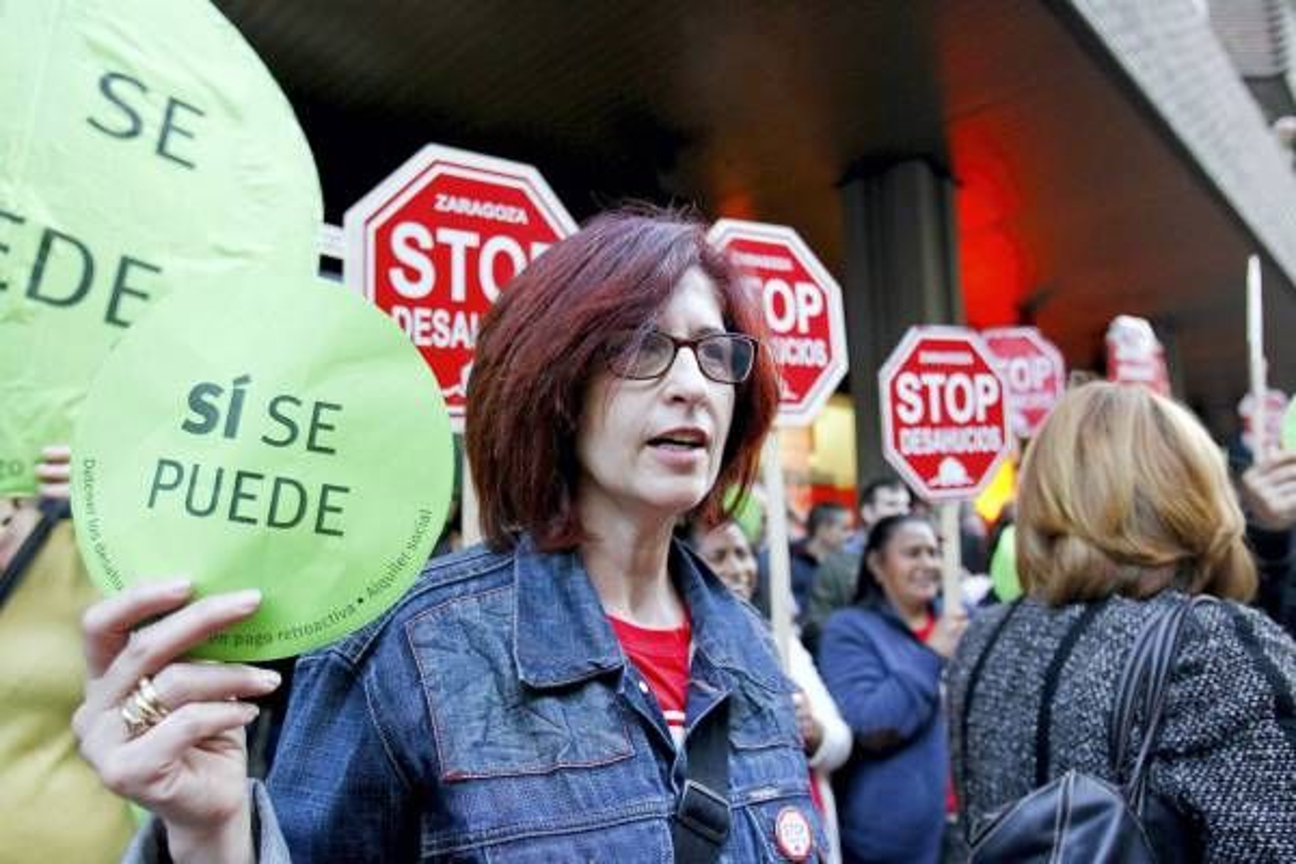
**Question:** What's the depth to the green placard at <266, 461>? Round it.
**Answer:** 1.0 metres.

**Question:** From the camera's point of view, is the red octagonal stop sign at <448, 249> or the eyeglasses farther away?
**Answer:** The red octagonal stop sign.

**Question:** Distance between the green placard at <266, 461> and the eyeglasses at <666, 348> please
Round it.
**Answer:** 0.4 metres.

